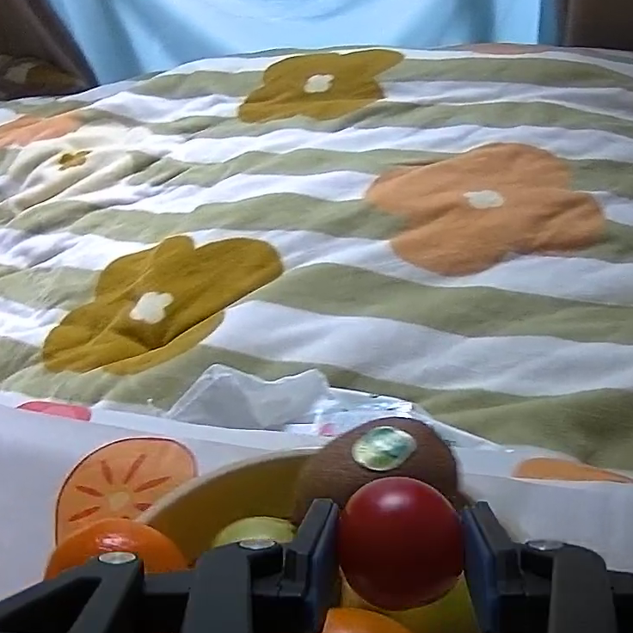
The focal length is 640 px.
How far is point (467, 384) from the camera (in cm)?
58.0
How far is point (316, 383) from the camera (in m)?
0.54
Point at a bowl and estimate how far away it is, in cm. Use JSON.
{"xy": [216, 488], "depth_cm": 27.0}
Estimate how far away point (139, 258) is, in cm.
78.4
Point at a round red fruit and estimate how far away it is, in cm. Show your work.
Pixel: (401, 543)
Endpoints: (389, 478), (412, 608)
Size in pixels = sqrt((412 - 389)**2 + (608 - 478)**2) = 132 px
Actual size ~ 2.9 cm
Depth = focal length * actual size / size in pixels = 640 * 2.9 / 132 = 14.1 cm
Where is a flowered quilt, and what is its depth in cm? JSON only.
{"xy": [474, 267], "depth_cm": 69.1}
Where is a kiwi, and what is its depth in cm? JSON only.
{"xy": [388, 460], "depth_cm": 22.7}
